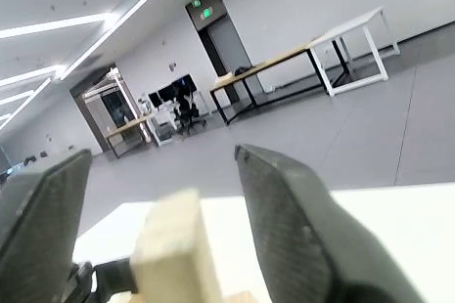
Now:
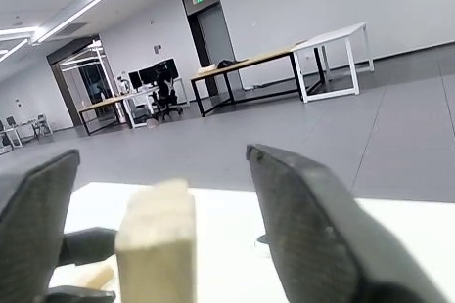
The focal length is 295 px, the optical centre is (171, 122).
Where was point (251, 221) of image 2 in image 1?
hidden
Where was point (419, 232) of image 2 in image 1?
out of view
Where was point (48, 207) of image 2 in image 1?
on the gripper
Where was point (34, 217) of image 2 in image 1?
on the gripper
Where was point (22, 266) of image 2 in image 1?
on the gripper
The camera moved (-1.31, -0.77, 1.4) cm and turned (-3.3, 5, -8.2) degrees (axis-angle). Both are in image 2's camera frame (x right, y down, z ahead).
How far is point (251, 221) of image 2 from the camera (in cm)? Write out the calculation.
Match in image 1: hidden, so can't triangulate
Depth ≈ 43.6 cm
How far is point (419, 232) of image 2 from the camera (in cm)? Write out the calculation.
Match in image 1: out of view, so can't triangulate
Depth ≈ 32.5 cm
